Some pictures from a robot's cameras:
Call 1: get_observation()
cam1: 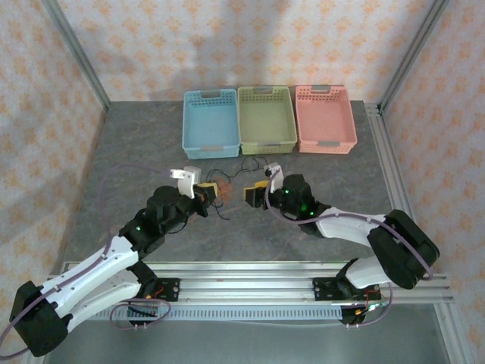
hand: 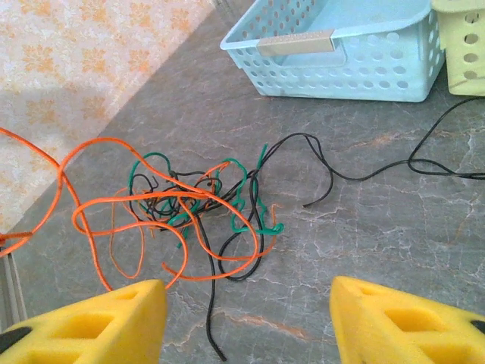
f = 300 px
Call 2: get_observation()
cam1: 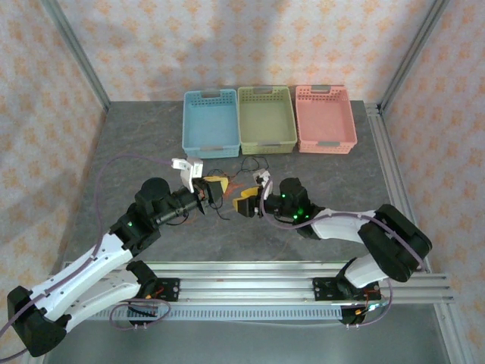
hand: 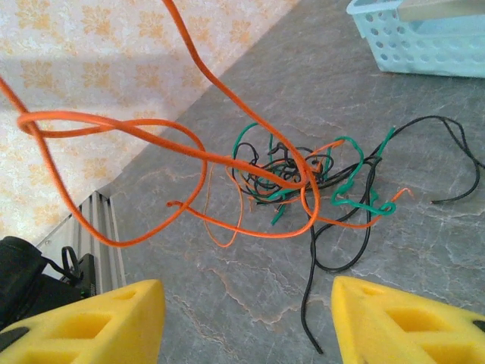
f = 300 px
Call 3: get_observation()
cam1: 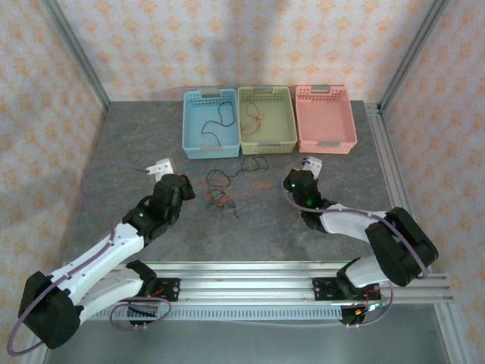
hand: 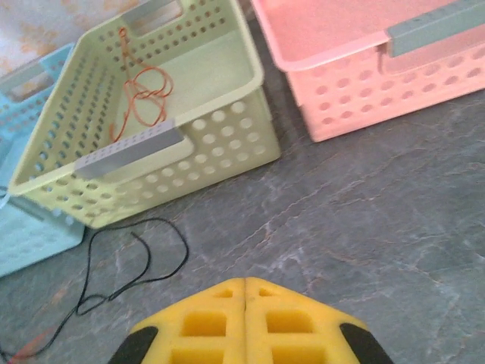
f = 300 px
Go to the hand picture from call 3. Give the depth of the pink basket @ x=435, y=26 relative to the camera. 16.2 cm.
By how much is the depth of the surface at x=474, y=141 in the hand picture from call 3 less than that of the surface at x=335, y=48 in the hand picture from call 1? 3.6 cm.
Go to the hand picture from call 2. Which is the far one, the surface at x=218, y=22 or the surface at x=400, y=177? The surface at x=218, y=22.
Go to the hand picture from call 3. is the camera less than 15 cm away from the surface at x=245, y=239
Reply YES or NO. NO.
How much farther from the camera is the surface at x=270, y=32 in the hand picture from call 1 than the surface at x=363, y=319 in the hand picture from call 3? 20.3 cm.
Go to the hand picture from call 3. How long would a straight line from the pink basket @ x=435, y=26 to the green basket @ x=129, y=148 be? 19.6 cm.
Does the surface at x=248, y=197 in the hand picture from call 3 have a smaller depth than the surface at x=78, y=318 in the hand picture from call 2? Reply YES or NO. NO.
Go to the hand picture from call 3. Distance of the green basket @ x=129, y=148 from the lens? 19.6 cm.
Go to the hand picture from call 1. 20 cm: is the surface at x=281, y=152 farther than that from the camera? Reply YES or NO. YES.
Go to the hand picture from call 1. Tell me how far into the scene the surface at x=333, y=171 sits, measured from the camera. 25.5 cm.
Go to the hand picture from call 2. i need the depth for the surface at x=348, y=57 39.3 cm.
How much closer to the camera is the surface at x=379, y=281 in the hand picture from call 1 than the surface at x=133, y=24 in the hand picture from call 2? 35.9 cm.
